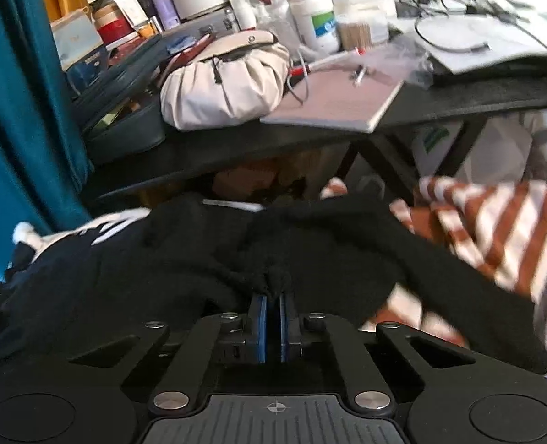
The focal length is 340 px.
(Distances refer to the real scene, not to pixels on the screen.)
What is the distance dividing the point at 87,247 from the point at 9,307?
0.101 meters

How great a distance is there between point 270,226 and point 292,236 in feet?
0.053

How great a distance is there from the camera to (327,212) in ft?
0.678

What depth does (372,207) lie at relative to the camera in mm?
204

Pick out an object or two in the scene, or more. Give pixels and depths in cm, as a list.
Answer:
- cream pouch (224, 83): 44.5 cm
- brown-and-white striped garment (494, 230): 23.3 cm
- black desk (426, 105): 42.2 cm
- notebook (334, 105): 45.3 cm

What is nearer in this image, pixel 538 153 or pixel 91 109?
pixel 91 109

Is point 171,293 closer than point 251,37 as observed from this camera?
Yes

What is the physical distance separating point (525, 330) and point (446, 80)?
394mm

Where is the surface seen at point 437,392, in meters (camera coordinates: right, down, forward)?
(0.032, 0.033, 0.056)

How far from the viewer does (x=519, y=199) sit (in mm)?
247

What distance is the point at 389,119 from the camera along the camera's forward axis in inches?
16.40

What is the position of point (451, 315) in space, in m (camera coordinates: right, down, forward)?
(0.107, 0.056, 0.183)

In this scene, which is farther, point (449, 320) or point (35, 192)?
point (35, 192)

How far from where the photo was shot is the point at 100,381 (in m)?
0.058

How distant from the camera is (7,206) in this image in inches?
15.22

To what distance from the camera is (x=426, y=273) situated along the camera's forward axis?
0.193m

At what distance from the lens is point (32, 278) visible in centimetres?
25.1

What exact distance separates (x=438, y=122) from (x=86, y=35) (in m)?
0.634
